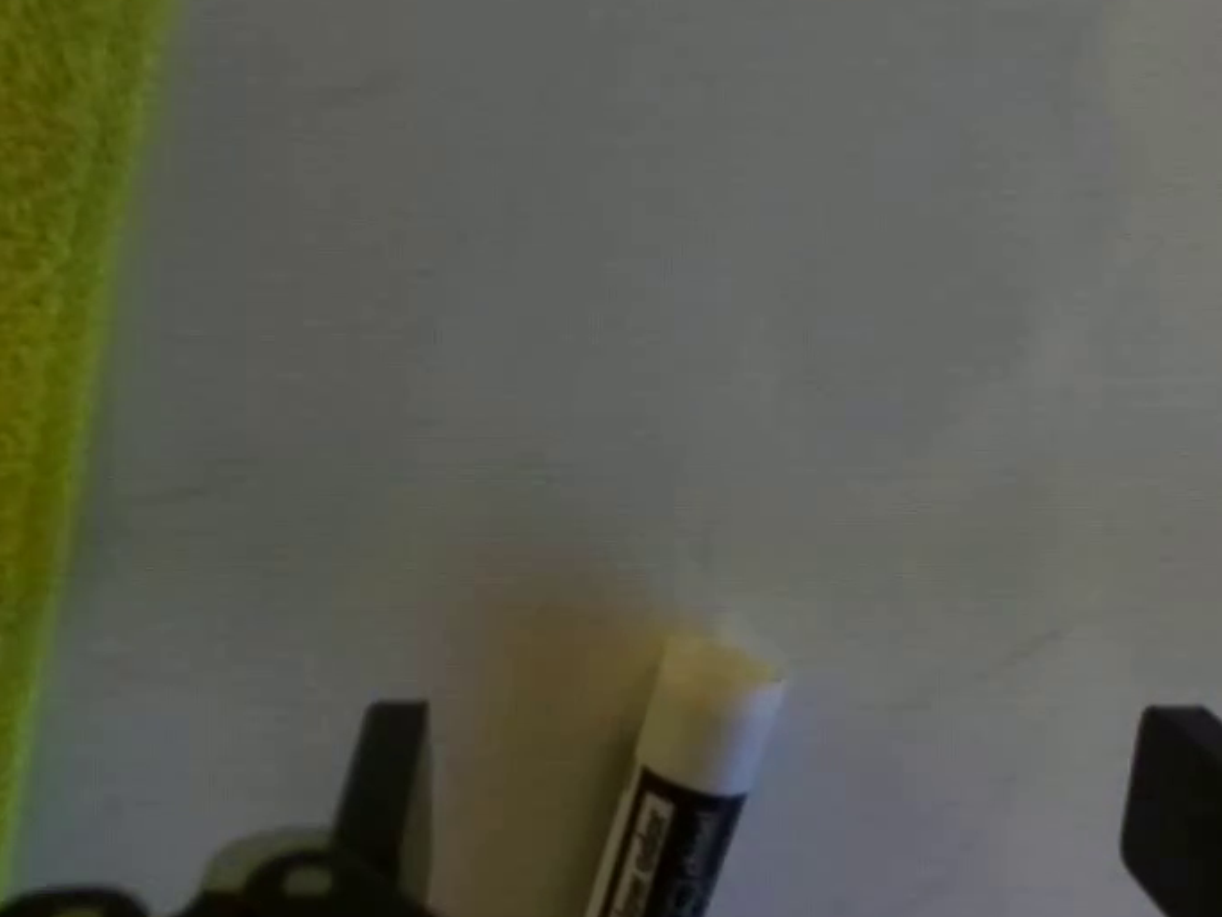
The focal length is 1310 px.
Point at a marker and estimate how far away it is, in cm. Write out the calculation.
Pixel: (718, 694)
Edges: (618, 807), (727, 843)
Span in pixels = √((727 − 618)² + (843 − 807)²) = 115 px
True span ≈ 1.6 cm
Distance from the camera = focal length × true span / span in pixels = 1310 × 1.6 / 115 = 18.2 cm
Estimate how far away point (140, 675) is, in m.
0.19
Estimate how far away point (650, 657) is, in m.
0.20
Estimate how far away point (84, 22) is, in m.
0.16
